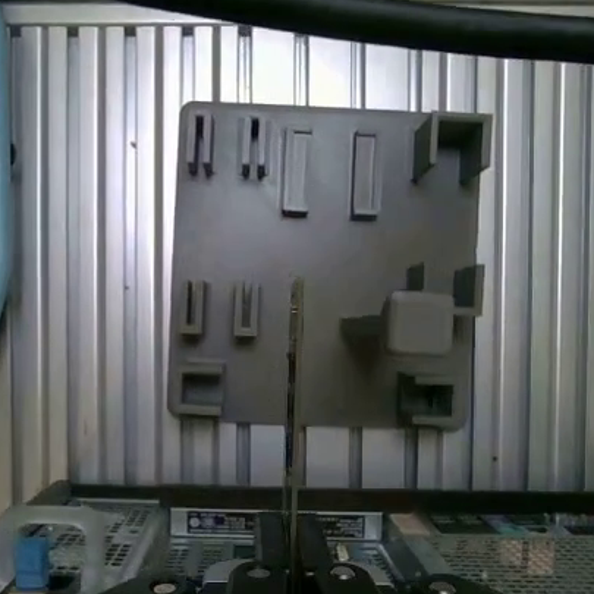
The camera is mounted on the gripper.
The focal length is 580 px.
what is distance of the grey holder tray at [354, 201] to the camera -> About 38.5 centimetres
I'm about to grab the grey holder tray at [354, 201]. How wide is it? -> About 20.2 centimetres
